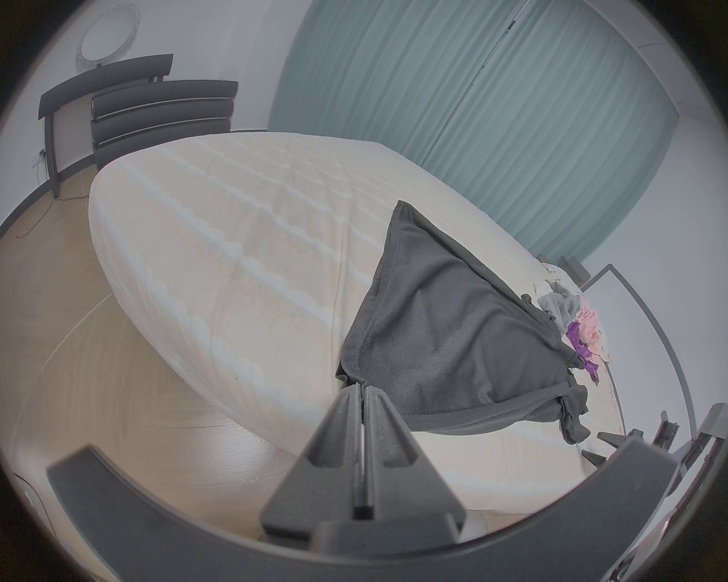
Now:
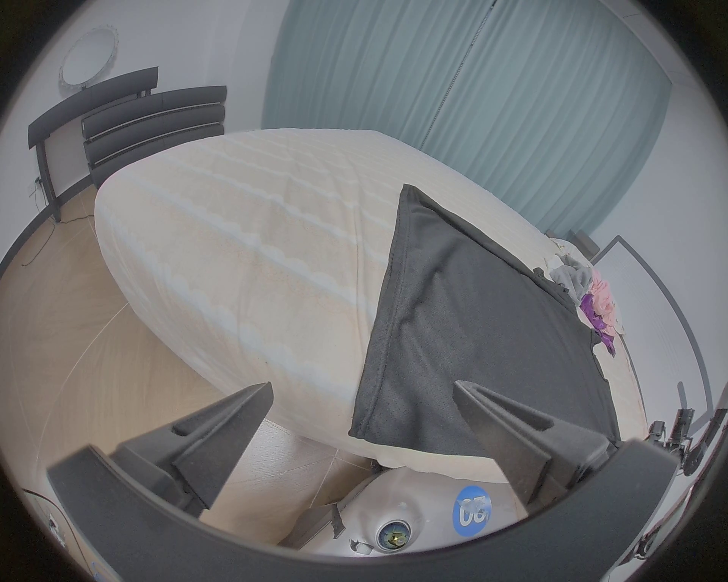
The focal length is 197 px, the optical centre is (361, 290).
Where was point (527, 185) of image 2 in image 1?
[523, 209]
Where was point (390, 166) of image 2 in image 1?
[388, 181]
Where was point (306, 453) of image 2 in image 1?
[279, 462]
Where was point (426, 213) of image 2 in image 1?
[417, 232]
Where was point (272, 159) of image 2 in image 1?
[269, 164]
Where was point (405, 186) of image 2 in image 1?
[399, 203]
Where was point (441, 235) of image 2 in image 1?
[431, 254]
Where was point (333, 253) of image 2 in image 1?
[315, 271]
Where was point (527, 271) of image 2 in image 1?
[515, 297]
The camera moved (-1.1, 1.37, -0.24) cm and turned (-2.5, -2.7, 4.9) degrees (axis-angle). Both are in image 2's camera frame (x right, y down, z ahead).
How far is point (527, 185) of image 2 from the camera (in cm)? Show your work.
Match in image 1: (523, 209)
Lens distortion: too large to triangulate
Depth ~ 116.1 cm
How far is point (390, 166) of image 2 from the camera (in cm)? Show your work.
Match in image 1: (388, 181)
Lens distortion: too large to triangulate
Depth ~ 51.8 cm
